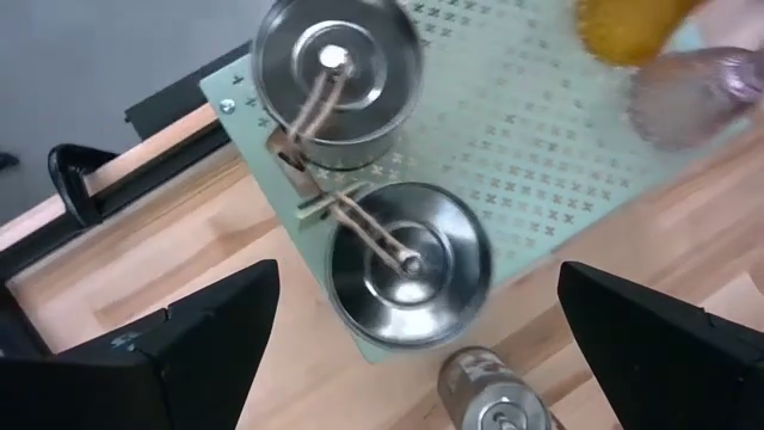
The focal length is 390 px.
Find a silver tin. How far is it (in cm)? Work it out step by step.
Pixel: (407, 312)
Endpoints: (410, 183), (410, 348)
Apparent span = 348 - 183 = 165 px
Actual span ≈ 7.1 cm
Depth = focal length × actual span / apparent span = 390 × 7.1 / 165 = 16.8 cm
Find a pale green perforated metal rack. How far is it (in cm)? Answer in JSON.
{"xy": [518, 136], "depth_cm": 26.4}
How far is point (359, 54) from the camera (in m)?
0.171
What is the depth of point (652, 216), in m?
0.412
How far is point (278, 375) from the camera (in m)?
0.385
